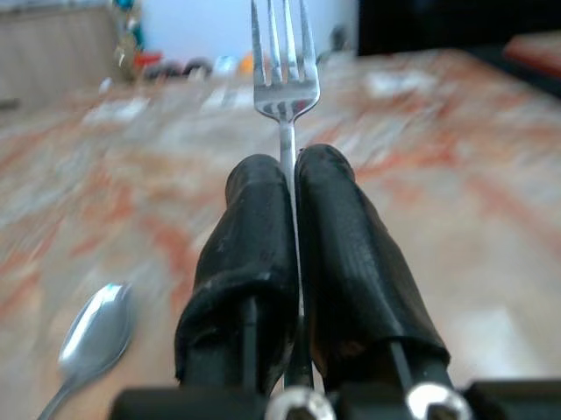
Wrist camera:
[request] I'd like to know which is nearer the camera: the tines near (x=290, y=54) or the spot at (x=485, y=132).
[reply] The tines near (x=290, y=54) is in front.
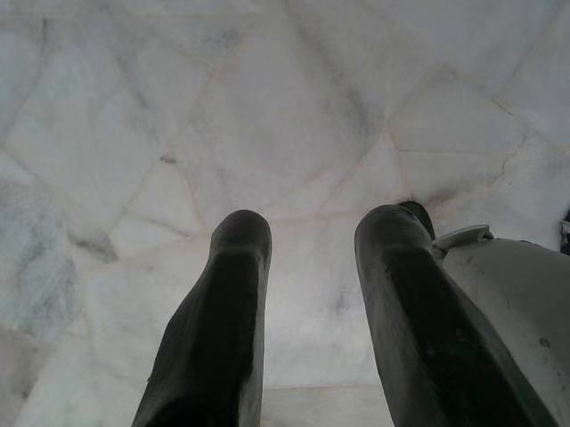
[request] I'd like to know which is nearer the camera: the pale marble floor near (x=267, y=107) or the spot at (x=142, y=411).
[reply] The spot at (x=142, y=411) is in front.
